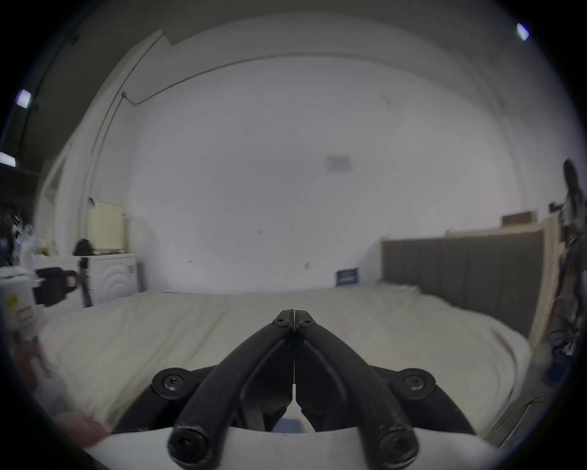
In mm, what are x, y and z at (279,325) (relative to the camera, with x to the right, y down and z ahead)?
(-8, 49, 87)

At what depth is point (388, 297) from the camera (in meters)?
0.907

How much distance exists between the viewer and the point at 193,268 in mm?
1264

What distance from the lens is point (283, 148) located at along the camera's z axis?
55.36 inches

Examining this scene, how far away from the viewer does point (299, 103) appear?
1.481m

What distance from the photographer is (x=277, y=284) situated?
4.190 feet

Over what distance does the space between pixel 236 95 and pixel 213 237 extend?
1626mm

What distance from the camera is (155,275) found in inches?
48.83

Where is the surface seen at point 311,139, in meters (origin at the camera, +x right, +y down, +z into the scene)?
(0.169, -0.866, 1.425)

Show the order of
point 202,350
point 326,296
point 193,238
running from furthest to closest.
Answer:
1. point 193,238
2. point 326,296
3. point 202,350

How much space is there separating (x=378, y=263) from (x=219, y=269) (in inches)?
50.76

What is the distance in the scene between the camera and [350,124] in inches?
57.64

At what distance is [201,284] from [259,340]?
1.431 meters

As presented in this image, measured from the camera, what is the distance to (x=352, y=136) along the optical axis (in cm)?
144.6

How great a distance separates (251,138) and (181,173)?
0.738 meters

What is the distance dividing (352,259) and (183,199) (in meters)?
1.530

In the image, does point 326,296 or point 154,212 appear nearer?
point 326,296

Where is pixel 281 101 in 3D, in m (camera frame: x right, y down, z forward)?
(-0.123, -1.416, 1.481)

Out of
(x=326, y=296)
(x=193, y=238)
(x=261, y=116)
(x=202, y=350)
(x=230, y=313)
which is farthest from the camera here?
(x=261, y=116)

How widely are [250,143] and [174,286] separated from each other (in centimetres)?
143.3

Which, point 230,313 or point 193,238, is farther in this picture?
point 193,238

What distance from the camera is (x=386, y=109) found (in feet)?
4.992
